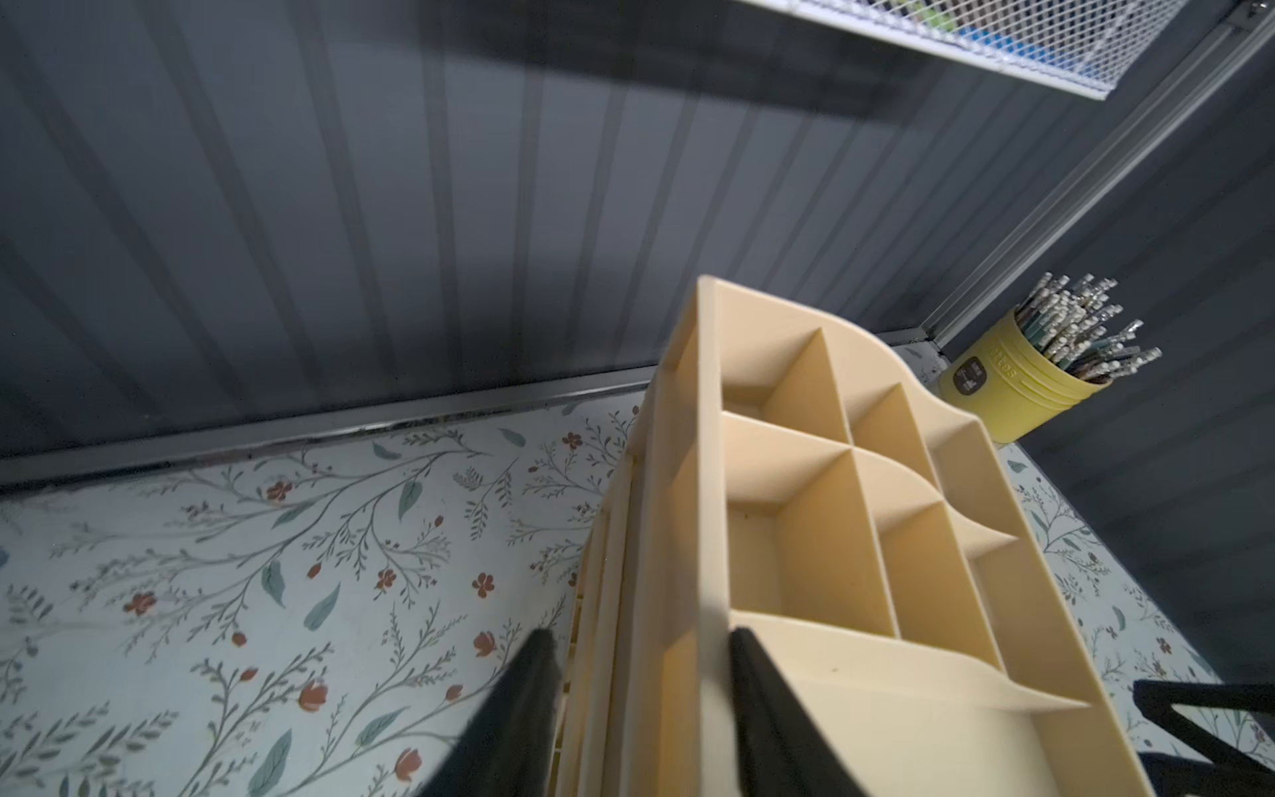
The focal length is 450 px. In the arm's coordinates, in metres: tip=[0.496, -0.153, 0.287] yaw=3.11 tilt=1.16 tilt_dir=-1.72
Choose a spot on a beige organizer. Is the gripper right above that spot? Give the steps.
Beige organizer: at (910, 654)
Going straight down, the gripper lands at: (588, 692)
Error right in the image ≈ 0.088 m
Error up in the image ≈ 0.007 m
Image right, in the arm's axes = (cos(yaw), sin(yaw)) = (cos(3.11), sin(3.11)) = (-1.000, 0.032)
Image up, in the arm's axes = (-sin(yaw), cos(yaw)) = (-0.032, -1.000)
Move = error right × image right + error up × image up = 0.088 × (-1.000, 0.032) + 0.007 × (-0.032, -1.000) = (-0.088, -0.004) m
Goal = tip + move = (0.496, -0.153) + (-0.088, -0.004) = (0.408, -0.157) m
Length of the move = √((-0.088)² + (-0.004)²) = 0.088 m
Lined up (within 0.02 m)? 0.088 ≥ 0.02, so no
